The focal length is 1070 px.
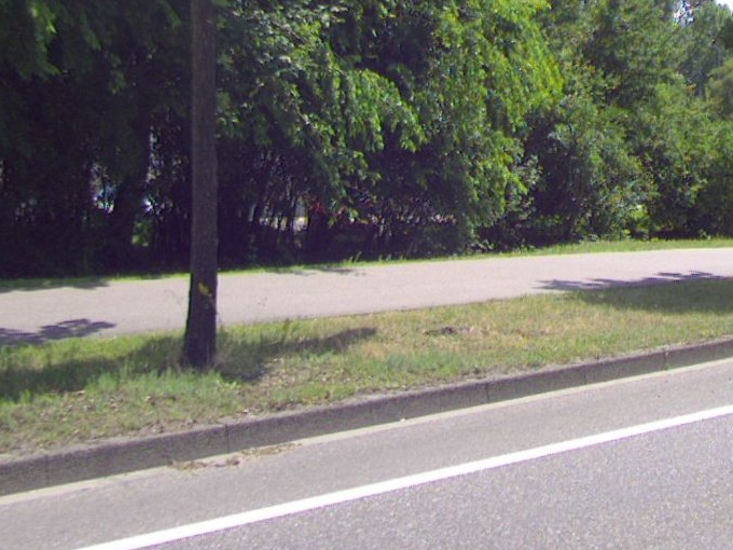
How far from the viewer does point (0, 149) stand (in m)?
14.6

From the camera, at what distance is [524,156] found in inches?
858

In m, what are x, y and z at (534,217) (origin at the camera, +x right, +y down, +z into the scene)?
(3.60, -1.19, 22.66)

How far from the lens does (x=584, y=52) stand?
2466cm

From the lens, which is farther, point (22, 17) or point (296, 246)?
point (296, 246)

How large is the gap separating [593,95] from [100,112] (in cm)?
1173

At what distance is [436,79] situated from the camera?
16.8 metres

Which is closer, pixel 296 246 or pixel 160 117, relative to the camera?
pixel 160 117

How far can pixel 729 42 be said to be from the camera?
39.8ft

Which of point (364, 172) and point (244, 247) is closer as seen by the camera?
point (364, 172)

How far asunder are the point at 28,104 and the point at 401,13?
6.21m

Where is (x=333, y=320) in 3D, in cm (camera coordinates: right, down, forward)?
(-27, 38, 950)

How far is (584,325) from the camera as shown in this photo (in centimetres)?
936

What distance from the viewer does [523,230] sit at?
21.8 m

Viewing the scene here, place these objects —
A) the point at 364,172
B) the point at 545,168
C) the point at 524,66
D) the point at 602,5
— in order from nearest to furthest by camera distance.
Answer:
1. the point at 364,172
2. the point at 524,66
3. the point at 545,168
4. the point at 602,5

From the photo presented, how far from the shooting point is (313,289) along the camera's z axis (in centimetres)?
1148

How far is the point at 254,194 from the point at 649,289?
905 cm

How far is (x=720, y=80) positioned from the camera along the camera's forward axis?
49.1 meters

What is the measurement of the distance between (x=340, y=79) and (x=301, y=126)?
1.84 m

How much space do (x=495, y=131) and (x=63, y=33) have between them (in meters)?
8.18

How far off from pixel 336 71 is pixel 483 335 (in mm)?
7042

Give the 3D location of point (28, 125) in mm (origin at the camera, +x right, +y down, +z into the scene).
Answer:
(-4680, -2008, 15054)

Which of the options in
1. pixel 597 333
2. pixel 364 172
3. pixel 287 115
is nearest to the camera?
pixel 597 333
